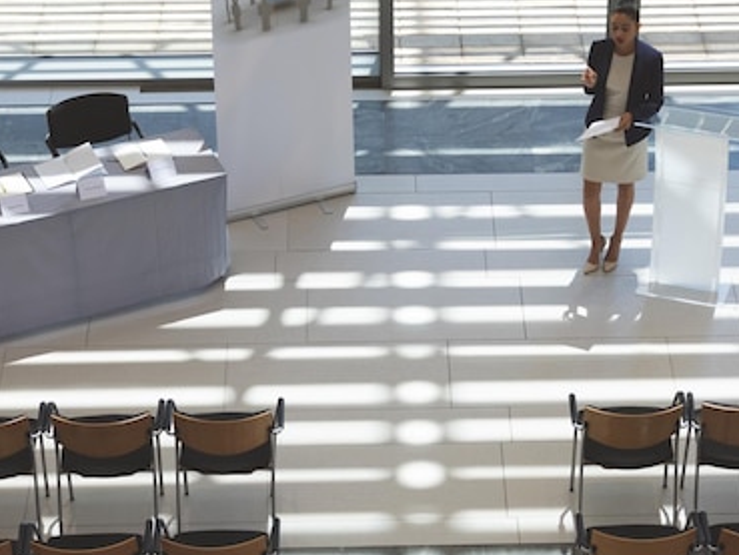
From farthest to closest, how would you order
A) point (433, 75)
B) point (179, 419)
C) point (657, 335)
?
point (433, 75), point (657, 335), point (179, 419)

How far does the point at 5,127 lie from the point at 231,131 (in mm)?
2374

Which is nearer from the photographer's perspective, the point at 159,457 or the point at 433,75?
the point at 159,457

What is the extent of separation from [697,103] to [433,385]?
4.41m

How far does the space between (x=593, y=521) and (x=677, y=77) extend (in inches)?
223

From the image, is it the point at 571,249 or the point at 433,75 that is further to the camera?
the point at 433,75

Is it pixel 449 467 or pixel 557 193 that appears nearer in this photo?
pixel 449 467

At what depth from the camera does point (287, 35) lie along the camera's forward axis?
11.5m

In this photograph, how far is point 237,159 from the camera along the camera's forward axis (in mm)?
11715

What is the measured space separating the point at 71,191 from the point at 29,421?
2.09 meters

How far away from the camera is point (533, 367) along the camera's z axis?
10.3 meters

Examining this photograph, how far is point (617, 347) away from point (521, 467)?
1.33 metres

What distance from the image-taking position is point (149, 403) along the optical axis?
398 inches

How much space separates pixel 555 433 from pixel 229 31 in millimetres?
3265

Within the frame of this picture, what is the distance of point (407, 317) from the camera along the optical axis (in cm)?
1086

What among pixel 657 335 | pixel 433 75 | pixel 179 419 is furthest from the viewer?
pixel 433 75

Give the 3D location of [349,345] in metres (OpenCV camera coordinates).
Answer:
(-0.11, 0.38, 10.60)

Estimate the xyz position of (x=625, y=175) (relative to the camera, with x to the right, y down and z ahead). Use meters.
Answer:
(1.48, -0.59, 10.91)

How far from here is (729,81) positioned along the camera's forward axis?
45.9 feet

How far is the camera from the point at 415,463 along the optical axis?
31.4 ft

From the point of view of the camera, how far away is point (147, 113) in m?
13.5

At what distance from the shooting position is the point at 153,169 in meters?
10.9

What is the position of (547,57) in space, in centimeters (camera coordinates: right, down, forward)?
(133, -164, 1408)
